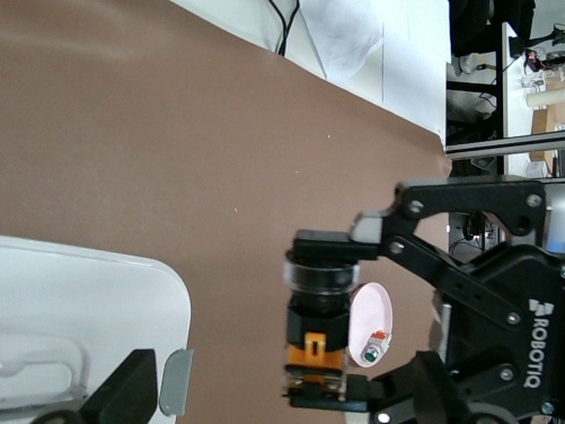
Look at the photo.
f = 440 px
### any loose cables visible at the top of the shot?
Yes, black ones

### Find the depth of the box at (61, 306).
Maybe 370 millimetres.

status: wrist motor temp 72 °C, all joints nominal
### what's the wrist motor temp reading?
72 °C

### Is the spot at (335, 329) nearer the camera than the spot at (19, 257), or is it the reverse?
It looks like the spot at (335, 329) is nearer.

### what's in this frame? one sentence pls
A black robot arm reaches over a brown-covered table with a white plastic container at lower left and a small pale pink dish holding a little orange, white and green item.

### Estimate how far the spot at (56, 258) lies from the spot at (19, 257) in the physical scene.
The distance is about 27 millimetres.

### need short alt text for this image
Black robot arm over a brown work surface

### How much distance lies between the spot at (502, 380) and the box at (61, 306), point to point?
They're about 335 millimetres apart.

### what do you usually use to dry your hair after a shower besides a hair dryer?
A towel

